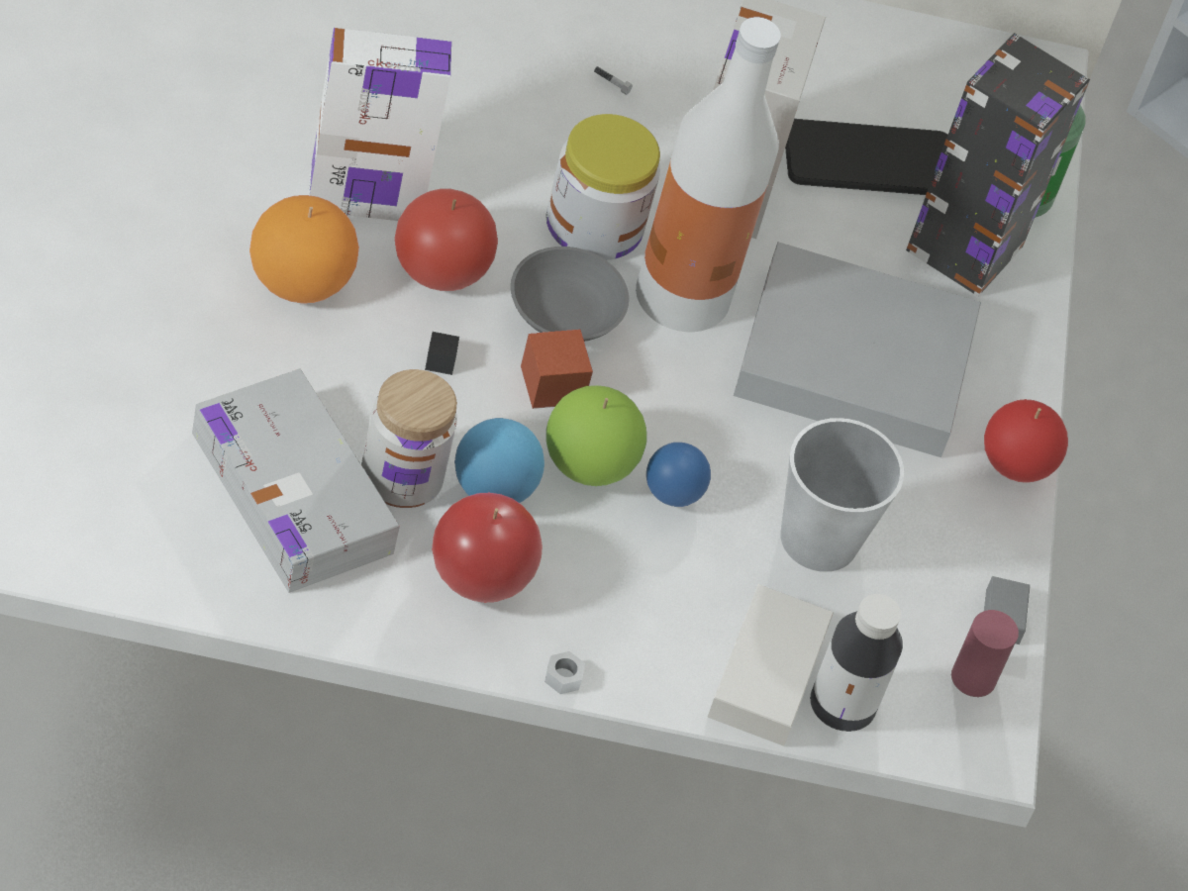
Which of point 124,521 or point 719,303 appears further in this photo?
point 719,303

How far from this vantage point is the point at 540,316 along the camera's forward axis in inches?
113.45

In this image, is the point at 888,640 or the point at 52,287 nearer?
the point at 888,640

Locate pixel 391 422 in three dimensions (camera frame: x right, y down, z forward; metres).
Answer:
(-0.146, -0.017, 2.679)

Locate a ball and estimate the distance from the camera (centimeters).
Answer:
(500, 459), 271.8 centimeters

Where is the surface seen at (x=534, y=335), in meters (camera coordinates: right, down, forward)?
(-0.046, -0.084, 2.821)

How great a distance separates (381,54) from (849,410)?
0.449 metres

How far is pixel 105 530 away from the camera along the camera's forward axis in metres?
2.696

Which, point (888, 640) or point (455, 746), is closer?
point (888, 640)

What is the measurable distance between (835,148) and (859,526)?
0.435m

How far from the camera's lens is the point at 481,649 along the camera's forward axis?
8.821 feet

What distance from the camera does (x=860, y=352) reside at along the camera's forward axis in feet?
9.434

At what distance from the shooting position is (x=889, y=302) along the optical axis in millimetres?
2912

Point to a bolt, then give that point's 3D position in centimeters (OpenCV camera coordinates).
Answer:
(615,80), at (1.7, -29.9, 304.2)

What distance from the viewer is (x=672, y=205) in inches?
110.62

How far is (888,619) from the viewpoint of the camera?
261.9 cm

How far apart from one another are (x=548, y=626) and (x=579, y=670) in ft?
0.171

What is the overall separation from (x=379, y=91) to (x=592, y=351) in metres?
0.263

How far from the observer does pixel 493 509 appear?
105.31 inches
